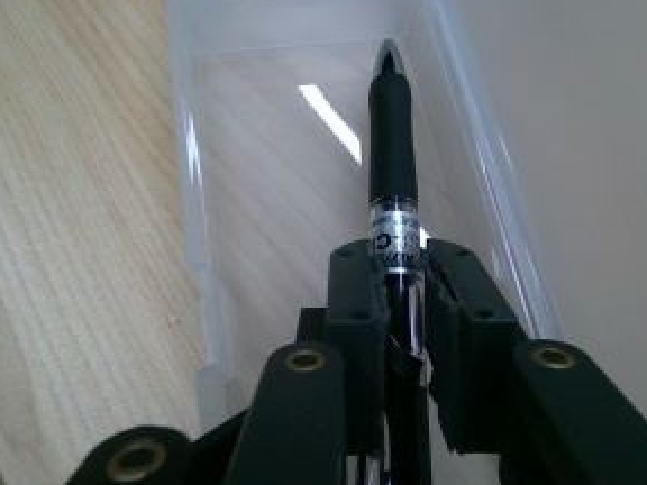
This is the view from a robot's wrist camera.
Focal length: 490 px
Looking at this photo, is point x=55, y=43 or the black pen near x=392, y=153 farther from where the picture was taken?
point x=55, y=43
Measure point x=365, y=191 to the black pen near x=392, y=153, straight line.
0.030 m
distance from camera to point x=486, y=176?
0.136 m
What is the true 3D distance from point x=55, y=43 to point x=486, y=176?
0.132 m
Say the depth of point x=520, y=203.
0.135 m
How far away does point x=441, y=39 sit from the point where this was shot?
0.152 m
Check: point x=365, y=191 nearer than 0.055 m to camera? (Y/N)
N
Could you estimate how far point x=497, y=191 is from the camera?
0.135 m
